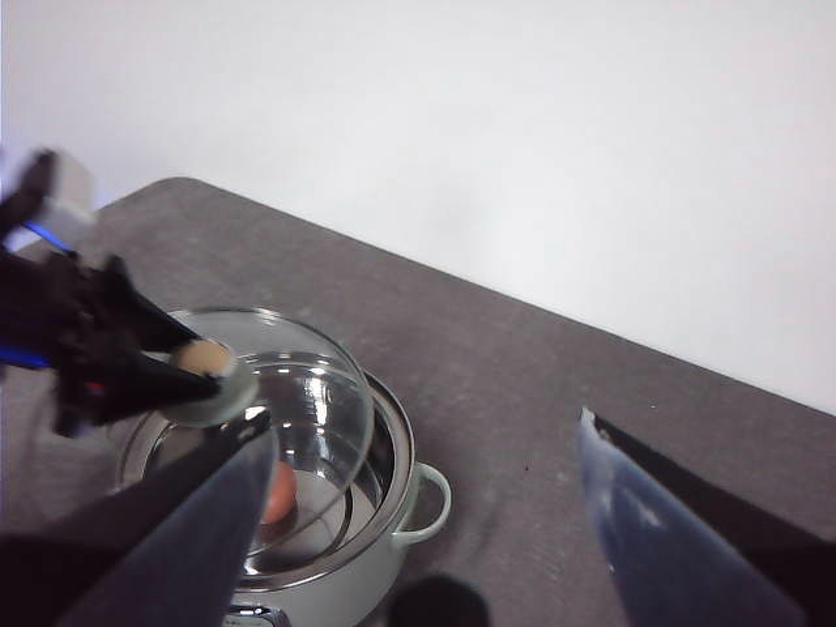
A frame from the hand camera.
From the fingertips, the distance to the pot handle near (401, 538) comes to 36.2 centimeters.
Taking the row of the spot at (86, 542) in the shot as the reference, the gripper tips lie above it.
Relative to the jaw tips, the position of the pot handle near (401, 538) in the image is lower.
